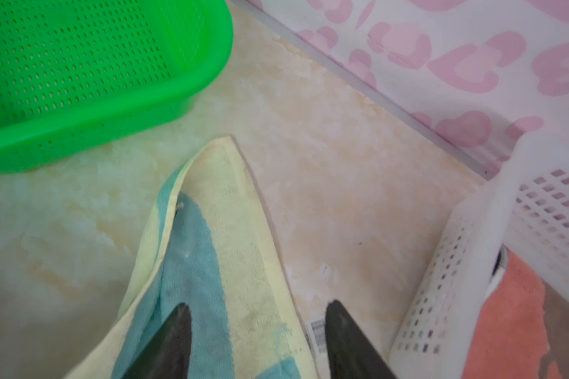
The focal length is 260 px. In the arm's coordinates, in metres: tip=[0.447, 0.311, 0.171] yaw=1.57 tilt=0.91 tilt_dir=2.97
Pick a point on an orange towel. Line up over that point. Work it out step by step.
Orange towel: at (518, 318)
Going straight down, the gripper lands at: (219, 303)
Offset right in the picture ≈ 0.244 m
Offset up in the picture ≈ -0.014 m
Picture right, in the arm's axes = (cos(yaw), sin(yaw)) = (cos(1.57), sin(1.57)) = (0.001, 1.000)
Picture up, in the arm's axes = (-sin(yaw), cos(yaw)) = (-1.000, 0.001)
Move = offset right × picture right + offset up × picture up = 0.244 × (0.001, 1.000) + (-0.014) × (-1.000, 0.001) = (0.014, 0.244) m
New position = tip + move = (0.447, 0.311) + (0.014, 0.244) = (0.461, 0.555) m
Distance to move = √(0.014² + 0.244²) = 0.244 m
Lined up to begin with (within 0.02 m)? 0.244 ≥ 0.02, so no
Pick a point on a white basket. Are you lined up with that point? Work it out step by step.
White basket: at (453, 257)
Going straight down, the gripper lands at: (219, 303)
Offset right in the picture ≈ 0.203 m
Offset up in the picture ≈ 0.032 m
Picture right, in the arm's axes = (cos(yaw), sin(yaw)) = (cos(1.57), sin(1.57)) = (0.001, 1.000)
Picture up, in the arm's axes = (-sin(yaw), cos(yaw)) = (-1.000, 0.001)
Move = offset right × picture right + offset up × picture up = 0.203 × (0.001, 1.000) + 0.032 × (-1.000, 0.001) = (-0.032, 0.203) m
New position = tip + move = (0.447, 0.311) + (-0.032, 0.203) = (0.415, 0.514) m
Distance to move = √((-0.032)² + 0.203²) = 0.206 m
Lined up (within 0.02 m)? 0.206 ≥ 0.02, so no
